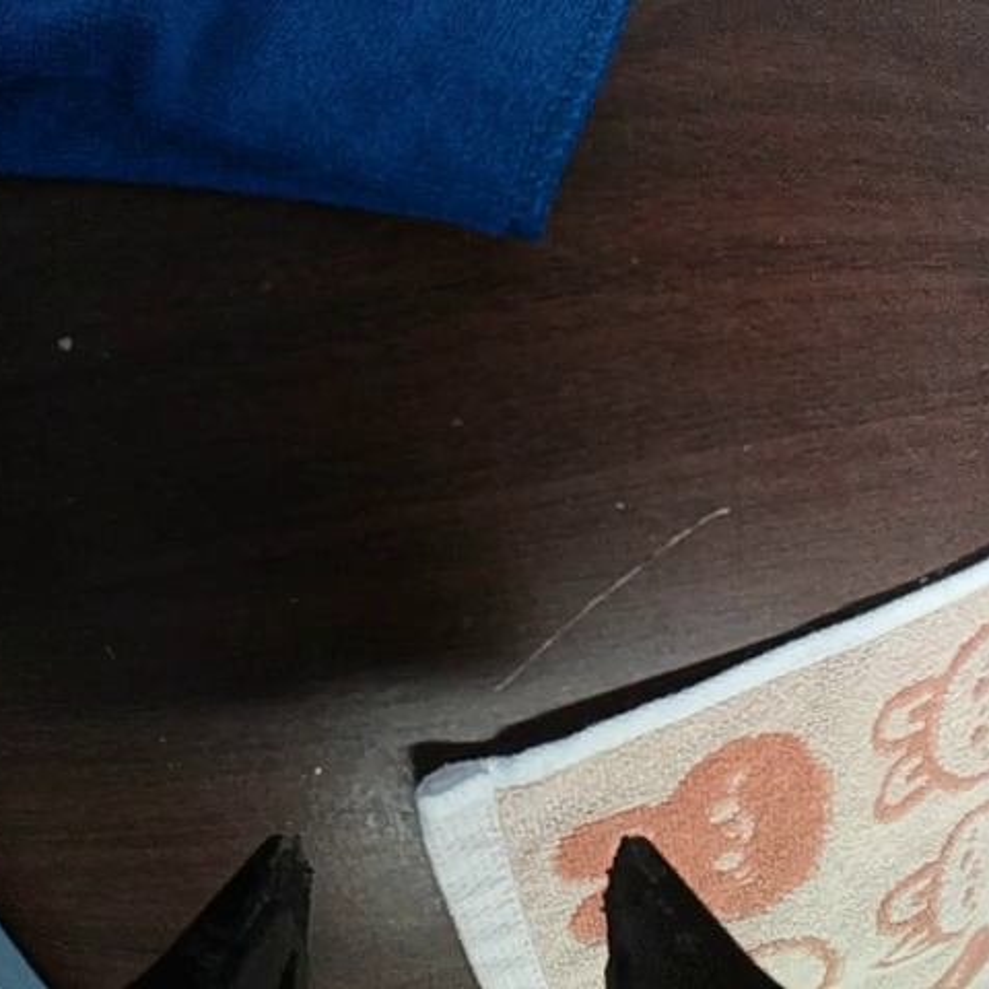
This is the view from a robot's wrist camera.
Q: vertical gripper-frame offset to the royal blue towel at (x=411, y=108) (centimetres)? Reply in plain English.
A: About 10.5 cm up.
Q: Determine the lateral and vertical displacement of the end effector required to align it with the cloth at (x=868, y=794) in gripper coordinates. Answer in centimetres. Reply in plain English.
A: The gripper should go 10.1 cm right and 3.2 cm down.
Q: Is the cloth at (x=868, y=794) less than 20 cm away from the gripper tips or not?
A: Yes.
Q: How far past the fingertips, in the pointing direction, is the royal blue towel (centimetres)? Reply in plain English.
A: Around 4.8 cm to go.
